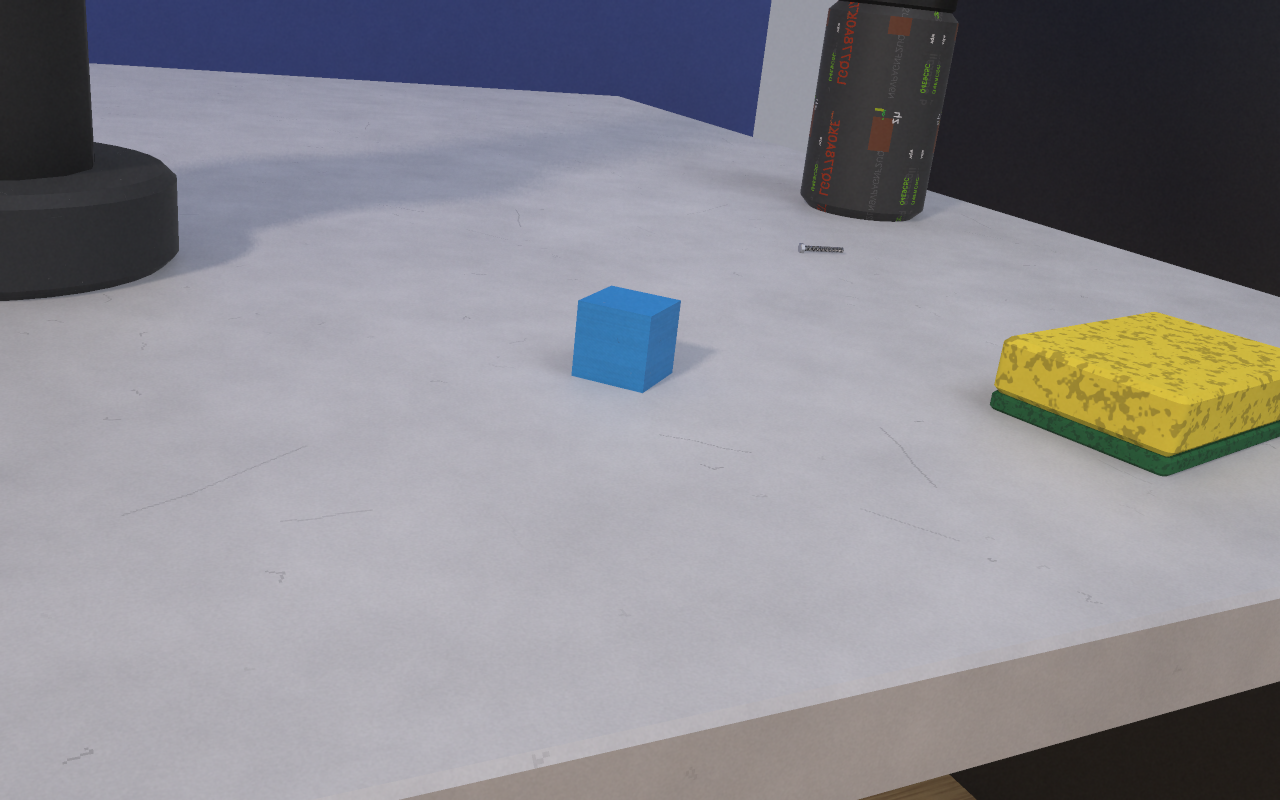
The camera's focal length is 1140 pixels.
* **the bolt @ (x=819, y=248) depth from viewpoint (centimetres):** 58.6
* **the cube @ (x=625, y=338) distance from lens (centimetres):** 35.5
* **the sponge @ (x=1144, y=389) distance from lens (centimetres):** 33.7
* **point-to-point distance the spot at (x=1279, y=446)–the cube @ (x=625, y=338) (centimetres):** 21.9
